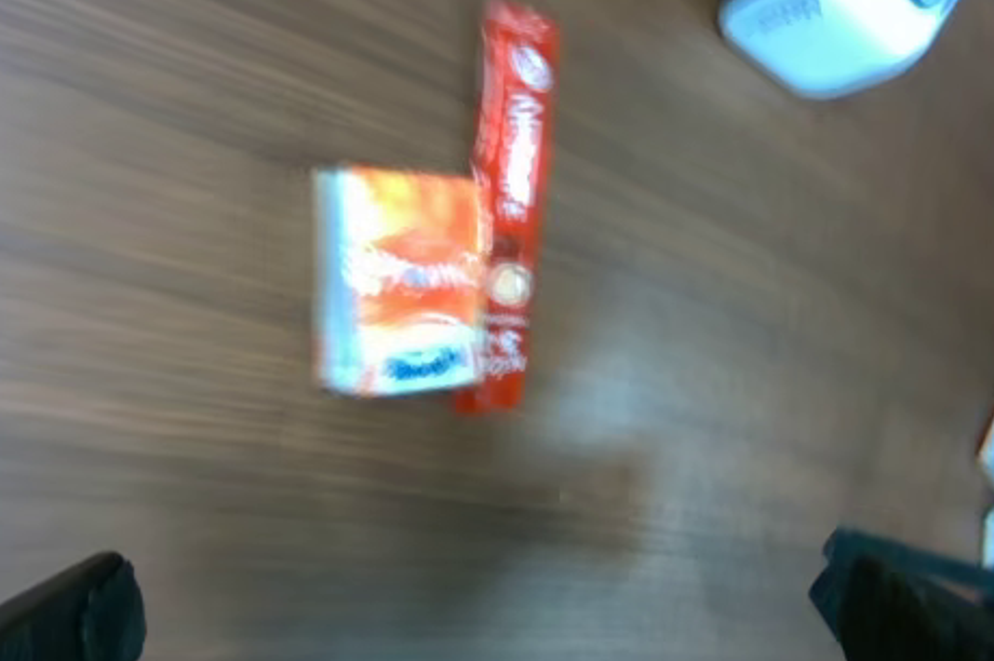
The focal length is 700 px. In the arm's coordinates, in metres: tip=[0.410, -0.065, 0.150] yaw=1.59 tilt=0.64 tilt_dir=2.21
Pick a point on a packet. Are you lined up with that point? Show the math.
Packet: at (513, 152)
Where the gripper would land if lowered straight down: (235, 394)
Gap right in the image ≈ 0.104 m
Gap up in the image ≈ 0.087 m
Image right, in the arm's axes = (cos(yaw), sin(yaw)) = (cos(1.59), sin(1.59)) = (-0.019, 1.000)
Image up, in the arm's axes = (-sin(yaw), cos(yaw)) = (-1.000, -0.019)
Move = gap right * image right + gap up * image up = 0.104 * (-0.019, 1.000) + 0.087 * (-1.000, -0.019) = (-0.089, 0.102) m
Goal = tip + move = (0.410, -0.065) + (-0.089, 0.102) = (0.321, 0.037) m
Distance to move = sqrt((-0.089)^2 + 0.102^2) = 0.135 m
Lined up (within 0.02 m)? 0.135 >= 0.02, so no
